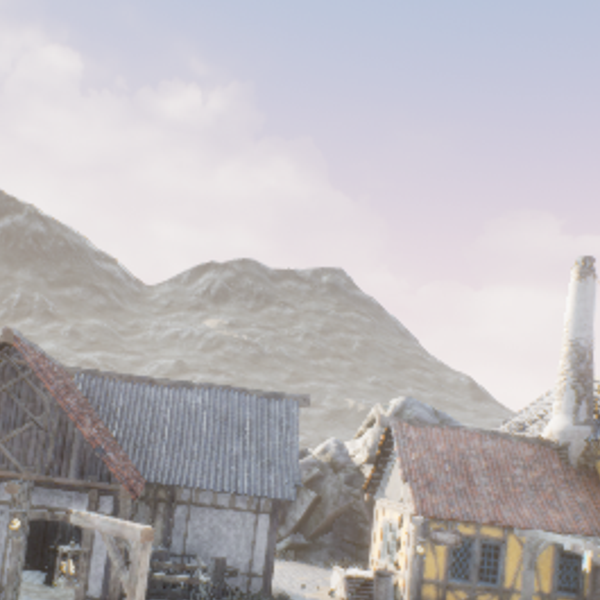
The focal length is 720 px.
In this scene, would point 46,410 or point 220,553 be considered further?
point 220,553

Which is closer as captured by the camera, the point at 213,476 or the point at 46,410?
the point at 46,410

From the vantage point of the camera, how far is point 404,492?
75.5 feet

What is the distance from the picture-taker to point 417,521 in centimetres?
2026

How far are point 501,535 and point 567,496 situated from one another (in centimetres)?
273

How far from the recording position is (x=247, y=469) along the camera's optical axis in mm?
20320

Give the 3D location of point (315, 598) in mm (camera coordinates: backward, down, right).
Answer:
(-21346, 9175, 400)

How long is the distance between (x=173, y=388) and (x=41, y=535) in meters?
5.87

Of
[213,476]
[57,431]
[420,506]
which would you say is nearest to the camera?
[57,431]

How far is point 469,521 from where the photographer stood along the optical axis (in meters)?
21.5

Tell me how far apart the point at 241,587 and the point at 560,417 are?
1226 centimetres

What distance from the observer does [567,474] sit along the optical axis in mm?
24177

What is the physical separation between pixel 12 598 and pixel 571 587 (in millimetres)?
16497

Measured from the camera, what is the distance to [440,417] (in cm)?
3395

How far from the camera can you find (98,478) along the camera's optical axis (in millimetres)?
14629

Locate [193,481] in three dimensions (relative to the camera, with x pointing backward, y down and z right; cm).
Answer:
(-1959, 516, -304)

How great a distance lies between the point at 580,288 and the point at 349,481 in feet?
39.2

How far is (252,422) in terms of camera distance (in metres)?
21.8

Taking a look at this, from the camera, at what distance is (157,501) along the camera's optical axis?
65.8 feet

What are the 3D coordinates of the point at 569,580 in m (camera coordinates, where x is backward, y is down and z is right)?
(-22.19, 8.61, 7.96)

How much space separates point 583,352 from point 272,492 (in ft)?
39.9

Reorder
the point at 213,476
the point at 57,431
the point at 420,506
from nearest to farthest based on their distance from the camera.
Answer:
the point at 57,431 → the point at 213,476 → the point at 420,506
